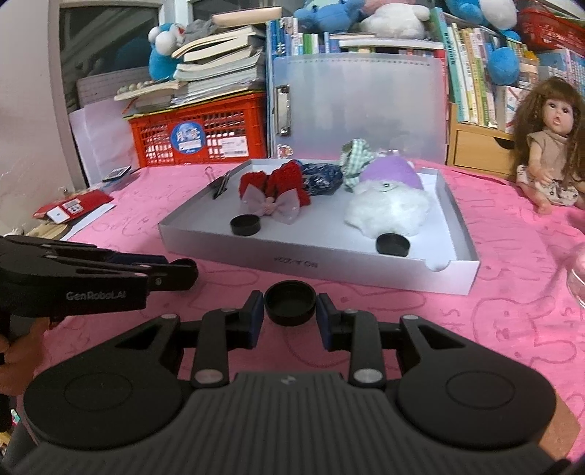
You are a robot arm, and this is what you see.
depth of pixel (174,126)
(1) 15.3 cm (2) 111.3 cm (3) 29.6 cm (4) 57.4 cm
4
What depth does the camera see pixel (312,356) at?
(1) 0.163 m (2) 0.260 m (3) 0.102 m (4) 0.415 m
1
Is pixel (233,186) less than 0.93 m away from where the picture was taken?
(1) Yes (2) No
1
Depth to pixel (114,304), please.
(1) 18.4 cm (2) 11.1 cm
2
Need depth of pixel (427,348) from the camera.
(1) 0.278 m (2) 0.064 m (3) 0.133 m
2
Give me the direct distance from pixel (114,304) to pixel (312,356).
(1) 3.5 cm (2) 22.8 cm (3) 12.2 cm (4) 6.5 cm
3
